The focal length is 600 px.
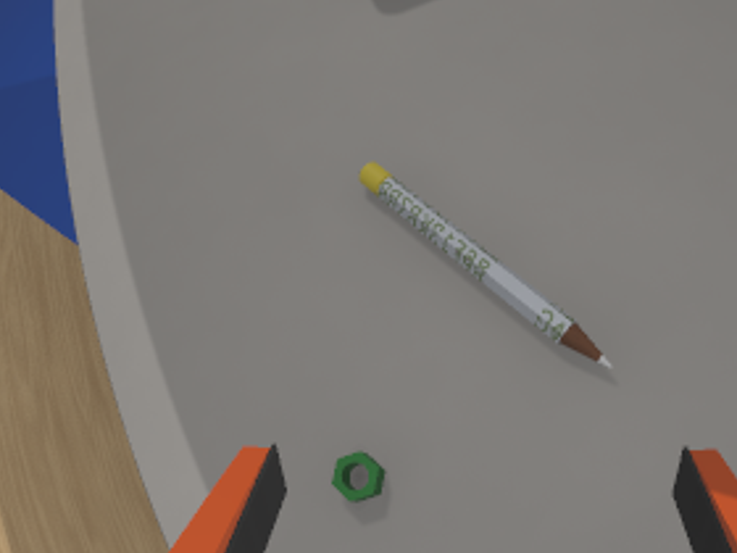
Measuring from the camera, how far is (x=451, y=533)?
19.5 cm

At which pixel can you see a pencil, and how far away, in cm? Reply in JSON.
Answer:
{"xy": [480, 262], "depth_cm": 22.0}

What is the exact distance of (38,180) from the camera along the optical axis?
1.413 m

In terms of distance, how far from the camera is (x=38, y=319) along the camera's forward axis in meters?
0.786

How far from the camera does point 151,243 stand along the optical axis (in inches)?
11.38

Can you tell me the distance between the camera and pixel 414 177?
0.840 feet

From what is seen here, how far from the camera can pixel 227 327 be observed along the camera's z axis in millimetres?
256

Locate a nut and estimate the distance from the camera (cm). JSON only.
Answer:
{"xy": [348, 467], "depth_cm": 21.1}

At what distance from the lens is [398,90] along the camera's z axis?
279mm
